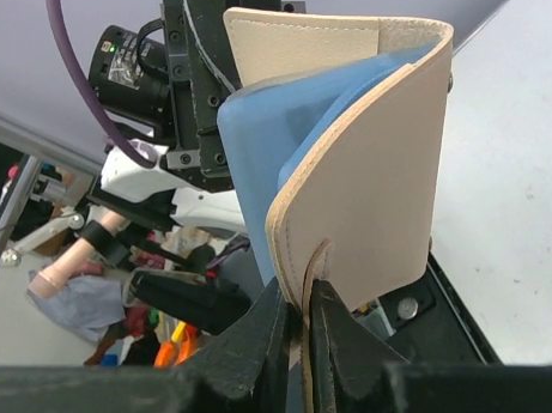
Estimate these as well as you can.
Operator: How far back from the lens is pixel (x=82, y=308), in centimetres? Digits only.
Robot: 260.2
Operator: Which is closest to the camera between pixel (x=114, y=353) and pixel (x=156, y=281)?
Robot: pixel (x=156, y=281)
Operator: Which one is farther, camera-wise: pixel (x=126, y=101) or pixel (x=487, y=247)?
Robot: pixel (x=487, y=247)
